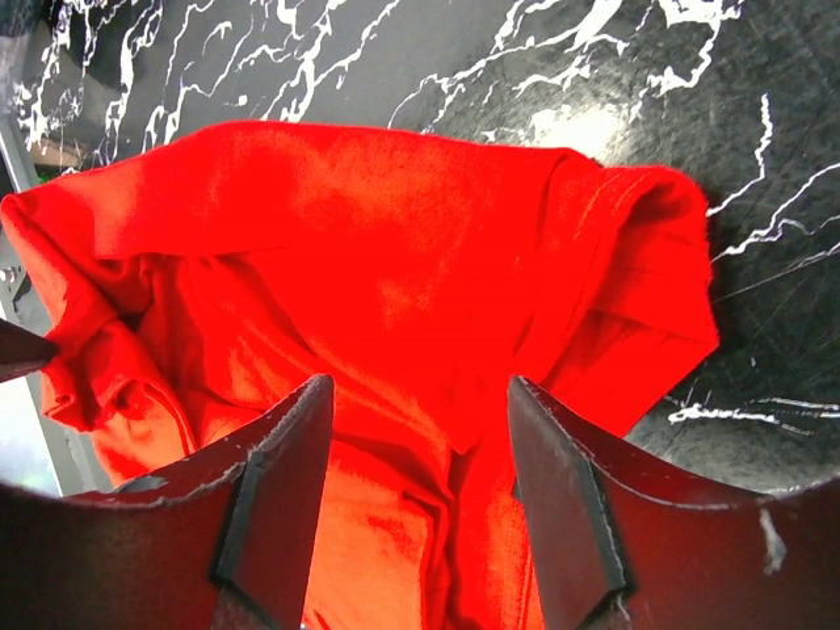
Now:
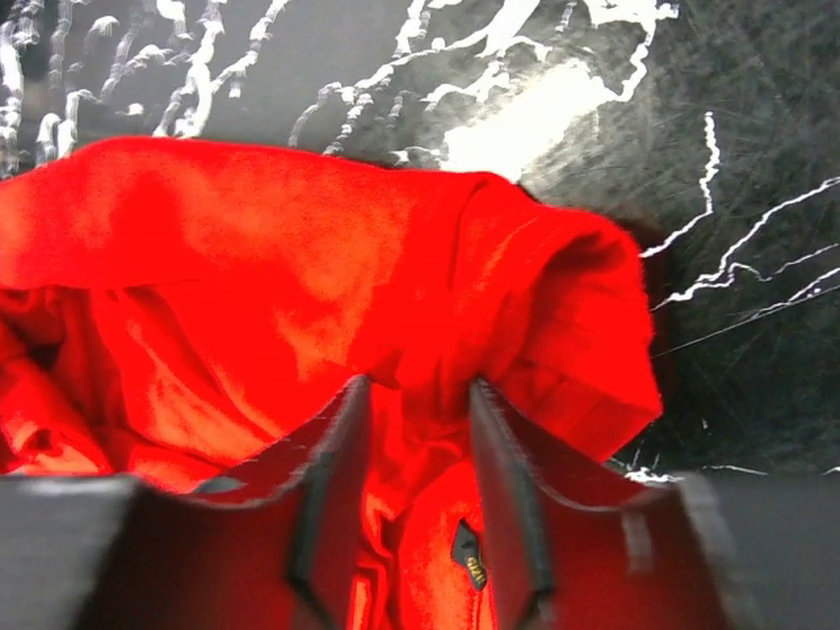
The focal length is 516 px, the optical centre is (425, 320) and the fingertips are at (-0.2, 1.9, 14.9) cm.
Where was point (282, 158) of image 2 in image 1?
[387, 135]
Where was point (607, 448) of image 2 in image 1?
[664, 385]
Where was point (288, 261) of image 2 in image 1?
[387, 221]
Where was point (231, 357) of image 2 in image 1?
[316, 314]
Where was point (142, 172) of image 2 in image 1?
[254, 148]
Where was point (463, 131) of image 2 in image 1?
[548, 114]
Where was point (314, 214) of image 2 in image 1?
[415, 180]
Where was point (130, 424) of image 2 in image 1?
[207, 384]
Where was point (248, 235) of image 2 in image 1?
[352, 199]
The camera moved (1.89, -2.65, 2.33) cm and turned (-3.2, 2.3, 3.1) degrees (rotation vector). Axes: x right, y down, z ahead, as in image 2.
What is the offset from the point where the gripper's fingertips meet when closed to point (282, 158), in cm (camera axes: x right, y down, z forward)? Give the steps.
Match in image 1: (387, 135)
Lens distortion: small
Corrected for the turn = (387, 135) rotated by (3.2, -2.3, -3.1) degrees = (354, 104)
Shift in x = 354 - 282 = 72 px
Pixels from centre = 354 - 425 = -71 px
Depth = (focal length * move right - pixels from centre * move ahead) / shift = (516 * 1.89 - (-71) * 2.33) / 72 = (975.24 - (-165.43)) / 72 = 1140.67 / 72 = 15.8 cm
Right of the camera = (x - centre x) * depth / focal length = (282 - 425) * 15.8 / 516 = -4.4 cm
Down from the camera = (y - centre y) * depth / focal length = (158 - 320) * 15.8 / 516 = -5.0 cm
Offset = (right, down, depth) - fingertips = (-4.4, -5.0, 15.8) - (-0.2, 1.9, 14.9) = (-4.2, -6.9, 0.9) cm
If I closed now, would that point be between the fingertips? no
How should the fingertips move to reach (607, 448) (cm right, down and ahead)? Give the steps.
Match in image 1: (664, 385)
Lens distortion: small
Corrected for the turn = (664, 385) rotated by (3.2, -2.3, -3.1) degrees = (641, 343)
Shift in y = 343 - 448 = -105 px
Pixels from centre = 343 - 320 = 23 px
Depth = (focal length * move down - pixels from centre * move ahead) / shift = (516 * (-2.65) - 23 * 2.33) / (-105) = (-1367.4 - 53.59) / (-105) = -1420.99 / (-105) = 13.5 cm
Right of the camera = (x - centre x) * depth / focal length = (607 - 425) * 13.5 / 516 = 4.8 cm
Down from the camera = (y - centre y) * depth / focal length = (448 - 320) * 13.5 / 516 = 3.3 cm
Offset = (right, down, depth) - fingertips = (4.8, 3.3, 13.5) - (-0.2, 1.9, 14.9) = (5.0, 1.4, -1.4) cm
If I closed now, would that point be between the fingertips? maybe
